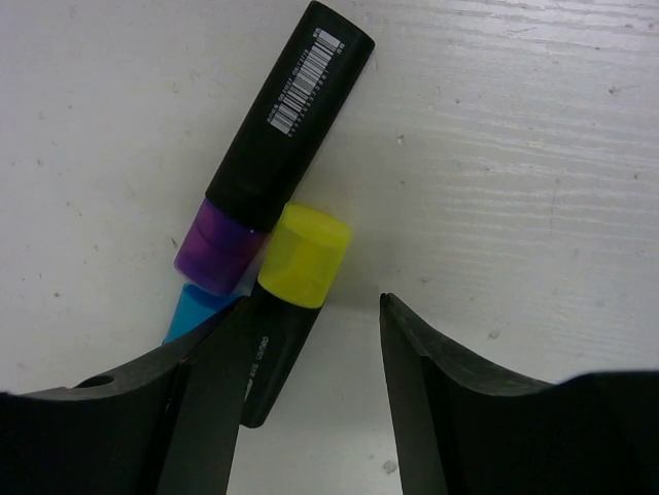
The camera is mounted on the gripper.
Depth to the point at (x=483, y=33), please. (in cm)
12.3

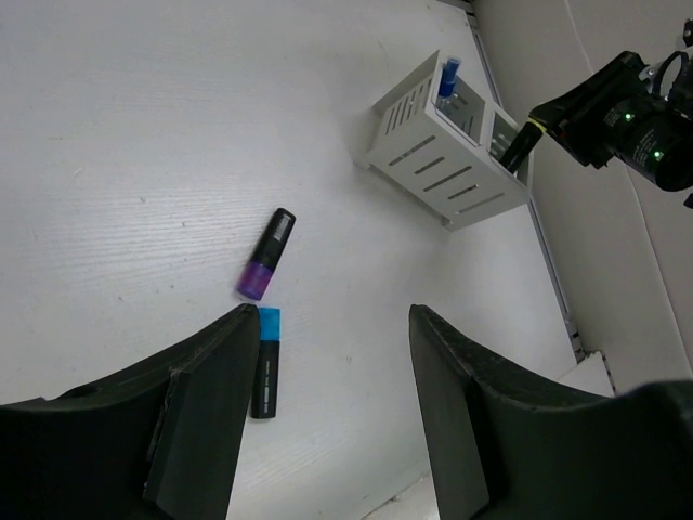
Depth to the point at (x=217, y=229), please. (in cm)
42.2

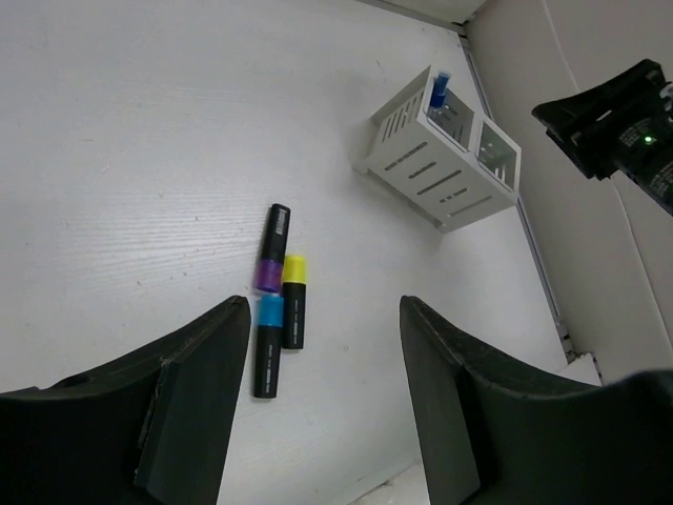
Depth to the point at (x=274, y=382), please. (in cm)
42.1

